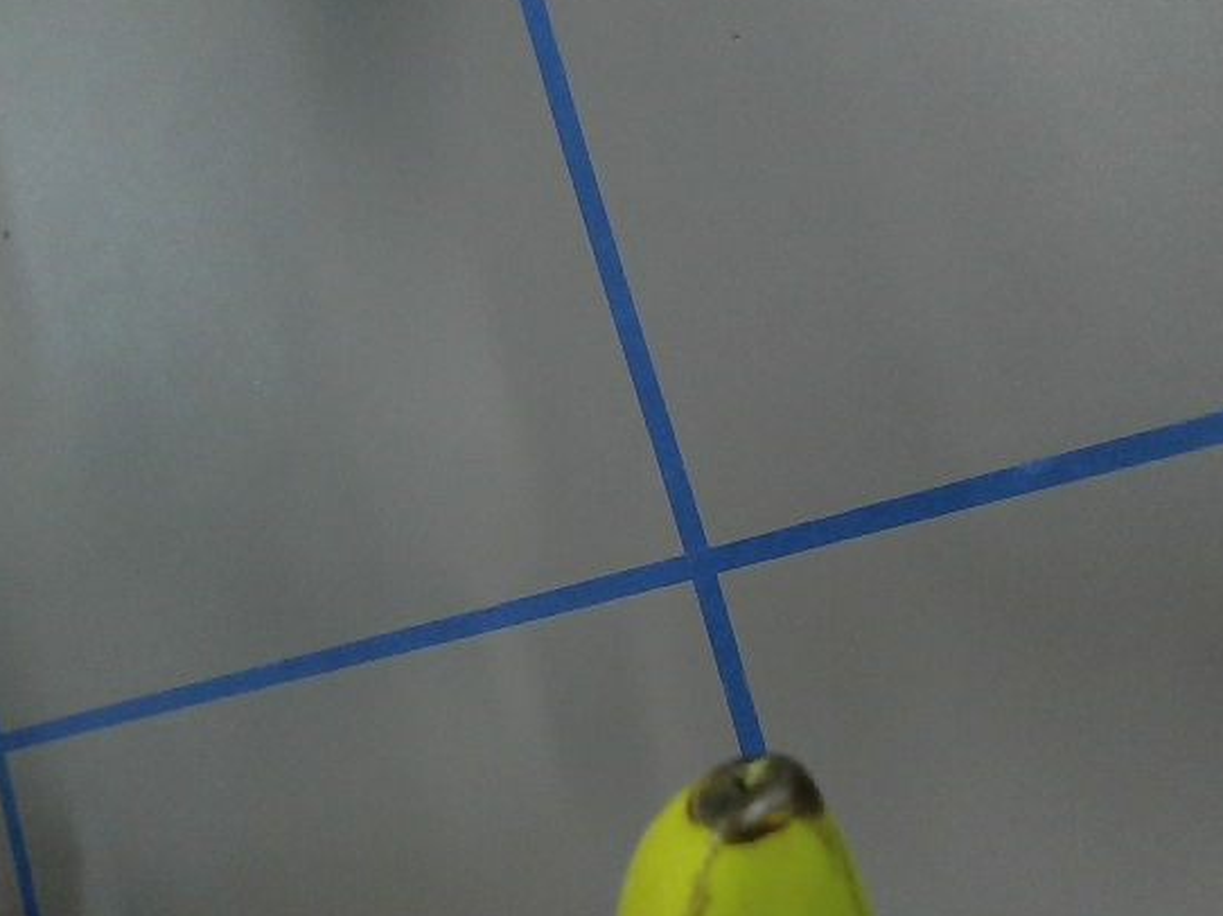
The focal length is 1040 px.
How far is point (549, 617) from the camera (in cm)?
42.2
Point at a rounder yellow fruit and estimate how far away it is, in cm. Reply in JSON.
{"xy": [743, 874], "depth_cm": 12.7}
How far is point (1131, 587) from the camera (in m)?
0.345
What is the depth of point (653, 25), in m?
0.404
